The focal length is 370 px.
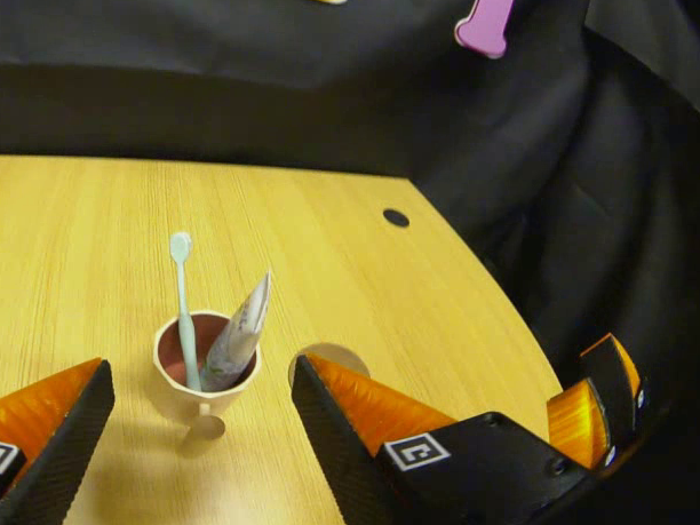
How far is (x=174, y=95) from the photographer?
40.2 centimetres

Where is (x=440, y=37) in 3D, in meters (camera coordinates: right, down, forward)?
(0.197, -0.404, 0.503)

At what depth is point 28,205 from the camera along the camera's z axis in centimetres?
30.7

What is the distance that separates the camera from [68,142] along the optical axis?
1.227 ft

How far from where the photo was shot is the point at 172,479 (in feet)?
0.690

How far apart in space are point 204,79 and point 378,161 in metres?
0.352

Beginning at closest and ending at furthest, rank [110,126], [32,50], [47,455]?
[47,455] < [32,50] < [110,126]

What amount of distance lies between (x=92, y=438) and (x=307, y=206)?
476 mm

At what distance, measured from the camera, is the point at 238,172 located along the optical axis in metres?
0.537

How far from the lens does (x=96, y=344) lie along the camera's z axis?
0.253 metres

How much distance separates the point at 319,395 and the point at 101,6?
0.507 m

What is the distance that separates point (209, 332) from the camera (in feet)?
0.794

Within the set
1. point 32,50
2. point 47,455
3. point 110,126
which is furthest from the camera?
point 110,126

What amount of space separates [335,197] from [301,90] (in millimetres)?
198

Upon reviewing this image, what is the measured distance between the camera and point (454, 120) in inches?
25.79

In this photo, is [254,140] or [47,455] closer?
[47,455]

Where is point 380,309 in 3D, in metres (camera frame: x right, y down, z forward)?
(0.039, 0.063, 0.437)

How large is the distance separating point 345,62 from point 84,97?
0.387m

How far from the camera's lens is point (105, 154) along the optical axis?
41.9cm

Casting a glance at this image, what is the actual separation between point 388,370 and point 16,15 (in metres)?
0.661

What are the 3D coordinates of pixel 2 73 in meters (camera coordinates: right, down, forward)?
(-0.422, -0.278, 0.246)

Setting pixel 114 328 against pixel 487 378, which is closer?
pixel 114 328

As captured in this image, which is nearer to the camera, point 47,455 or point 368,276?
point 47,455
